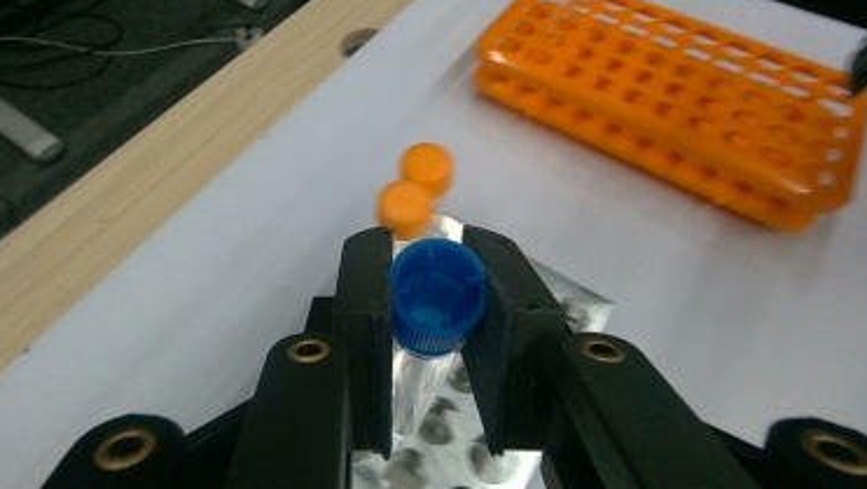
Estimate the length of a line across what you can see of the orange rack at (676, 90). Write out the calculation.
True size ≈ 24.1 cm
Opposite edges: (483, 33), (857, 167)
Size in the image = √((857 − 483)² + (167 − 33)²) = 397 px
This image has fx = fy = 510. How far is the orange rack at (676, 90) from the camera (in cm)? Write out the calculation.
Depth = focal length × true size ÷ size in the image = 510 × 24.1 ÷ 397 = 31.0 cm
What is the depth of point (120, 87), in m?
1.341
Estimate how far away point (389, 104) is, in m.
0.388
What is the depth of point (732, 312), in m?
0.301
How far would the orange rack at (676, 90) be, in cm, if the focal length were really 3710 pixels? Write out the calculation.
Depth = focal length × true size ÷ size in the image = 3710 × 24.1 ÷ 397 = 225.2 cm
